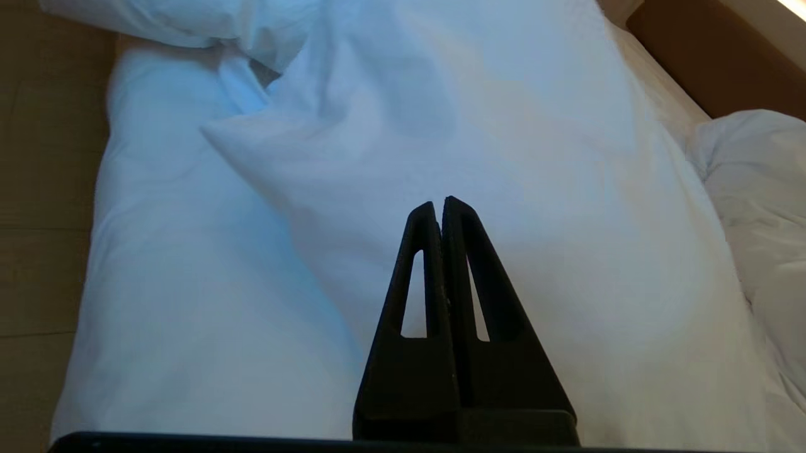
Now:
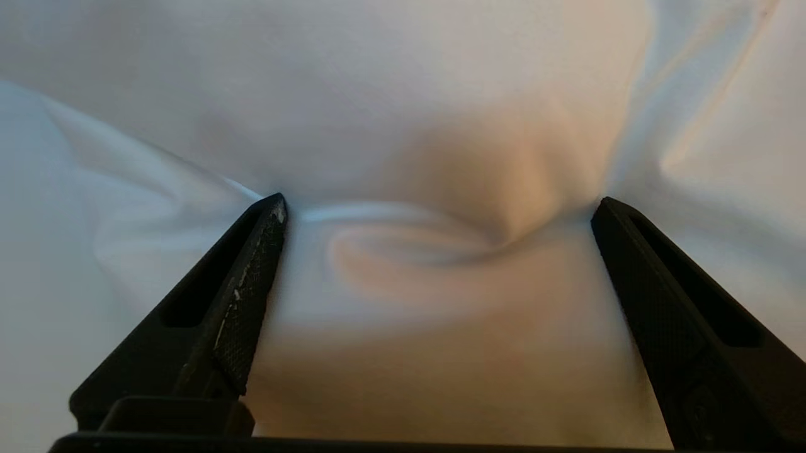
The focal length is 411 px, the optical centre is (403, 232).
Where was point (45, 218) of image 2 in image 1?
[322, 313]
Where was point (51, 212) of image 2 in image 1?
[323, 309]
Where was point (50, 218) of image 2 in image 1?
[323, 313]
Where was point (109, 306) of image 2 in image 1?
[355, 354]
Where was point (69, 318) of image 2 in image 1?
[342, 360]
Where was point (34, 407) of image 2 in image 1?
[340, 403]
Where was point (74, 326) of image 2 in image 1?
[344, 364]
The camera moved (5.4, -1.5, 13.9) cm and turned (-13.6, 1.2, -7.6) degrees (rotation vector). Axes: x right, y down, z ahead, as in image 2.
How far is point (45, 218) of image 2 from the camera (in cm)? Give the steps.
Match in image 1: (322, 313)
Lens distortion: small
Corrected for the turn = (322, 313) rotated by (13.6, -1.2, 7.6) degrees = (311, 203)
Shift in x = 311 - 45 = 266 px
Pixels from centre = 311 - 403 = -92 px
Depth = (focal length × move right - pixels from centre × move ahead) / shift = (411 × 5.4 - (-92) × 13.9) / 266 = (2219.4 - (-1278.8)) / 266 = 3498.2 / 266 = 13.2 cm
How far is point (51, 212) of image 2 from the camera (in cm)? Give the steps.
Match in image 1: (323, 309)
Lens distortion: small
Corrected for the turn = (323, 309) rotated by (13.6, -1.2, 7.6) degrees = (312, 199)
Shift in x = 312 - 51 = 261 px
Pixels from centre = 312 - 403 = -91 px
Depth = (focal length × move right - pixels from centre × move ahead) / shift = (411 × 5.4 - (-91) × 13.9) / 261 = (2219.4 - (-1264.9)) / 261 = 3484.3 / 261 = 13.3 cm
